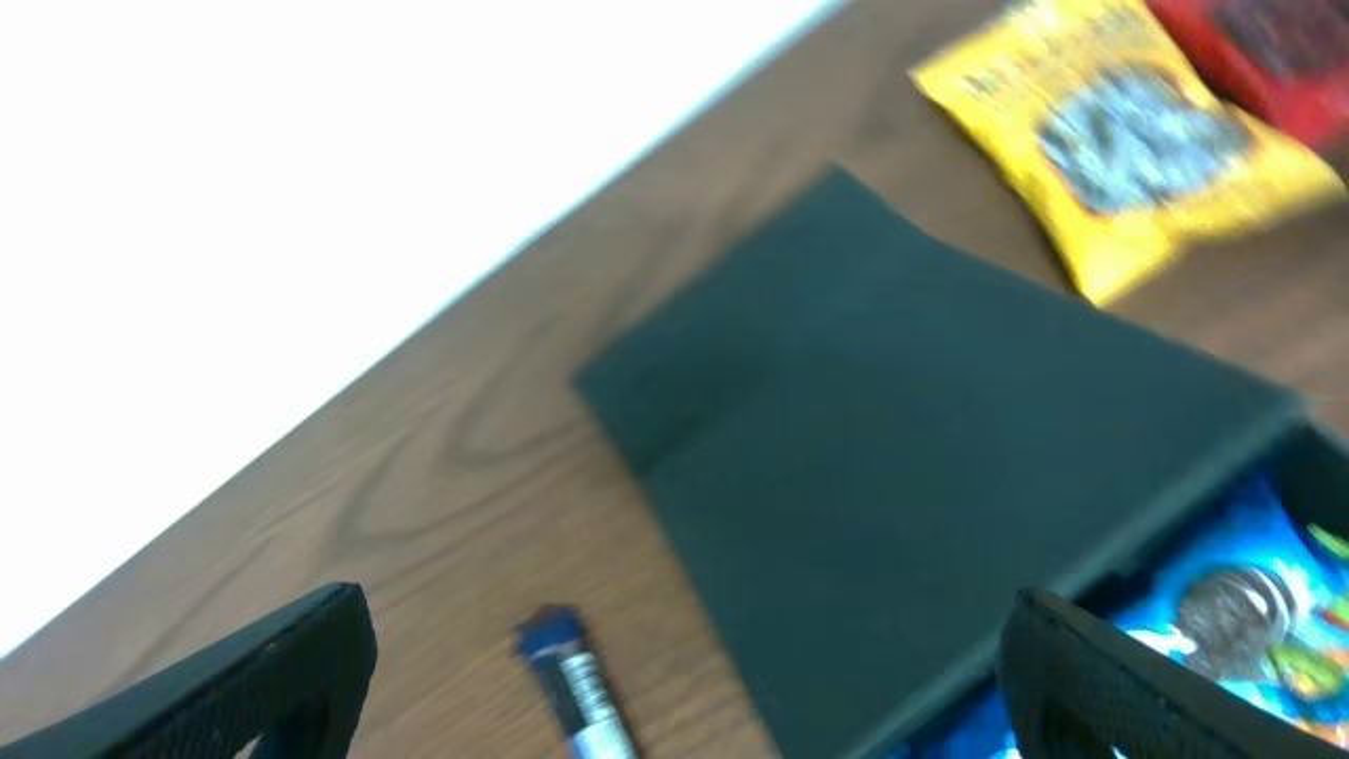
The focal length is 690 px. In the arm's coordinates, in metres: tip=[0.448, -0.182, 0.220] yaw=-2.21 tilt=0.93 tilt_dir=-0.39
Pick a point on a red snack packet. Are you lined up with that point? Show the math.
Red snack packet: pixel (1267, 45)
Spot straight below the gripper: (824, 666)
Offset right in the image ≈ 0.221 m
Offset up in the image ≈ 0.266 m
Image right, in the arm's axes = (cos(yaw), sin(yaw)) = (cos(-2.21), sin(-2.21)) = (-0.597, -0.803)
Image up, in the arm's axes = (-sin(yaw), cos(yaw)) = (0.803, -0.597)
Move = offset right · image right + offset up · image up = 0.221 · (-0.597, -0.803) + 0.266 · (0.803, -0.597) = (0.082, -0.336) m
New position = tip + move = (0.448, -0.182) + (0.082, -0.336) = (0.530, -0.518) m
Length of the move = √(0.082² + (-0.336)²) = 0.346 m
Lined up (within 0.02 m)? 0.346 ≥ 0.02, so no
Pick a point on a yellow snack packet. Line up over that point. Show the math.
Yellow snack packet: pixel (1145, 169)
Spot straight below the gripper: (824, 666)
Offset right in the image ≈ 0.157 m
Offset up in the image ≈ 0.209 m
Image right, in the arm's axes = (cos(yaw), sin(yaw)) = (cos(-2.21), sin(-2.21)) = (-0.597, -0.803)
Image up, in the arm's axes = (-sin(yaw), cos(yaw)) = (0.803, -0.597)
Move = offset right · image right + offset up · image up = 0.157 · (-0.597, -0.803) + 0.209 · (0.803, -0.597) = (0.074, -0.251) m
New position = tip + move = (0.448, -0.182) + (0.074, -0.251) = (0.522, -0.433) m
Length of the move = √(0.074² + (-0.251)²) = 0.262 m
Lined up before the move (within 0.02 m)? 0.262 ≥ 0.02, so no
